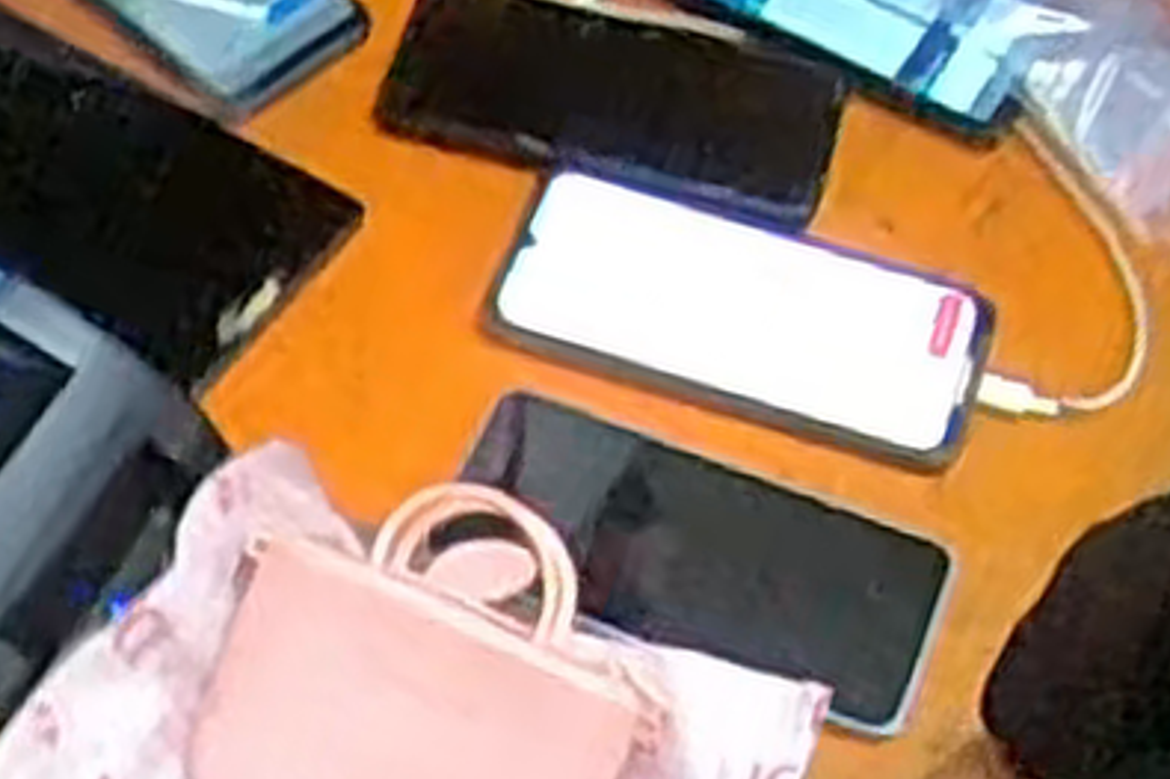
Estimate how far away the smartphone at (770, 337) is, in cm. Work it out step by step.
Opposite edges: (514, 245), (978, 393)
True span across the line of sight ≈ 17.1 cm
Span in the image = sqrt((978 - 514)^2 + (393 - 245)^2) = 487 px
Focal length ≈ 2140 px
Depth = focal length * true span / span in the image = 2140 * 17.1 / 487 = 75.1 cm
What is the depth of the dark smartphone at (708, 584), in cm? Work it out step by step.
Opposite edges: (465, 467), (926, 652)
True span across the line of sight ≈ 16.2 cm
Span in the image = sqrt((926 - 465)^2 + (652 - 467)^2) = 497 px
Depth = focal length * true span / span in the image = 2140 * 16.2 / 497 = 69.8 cm
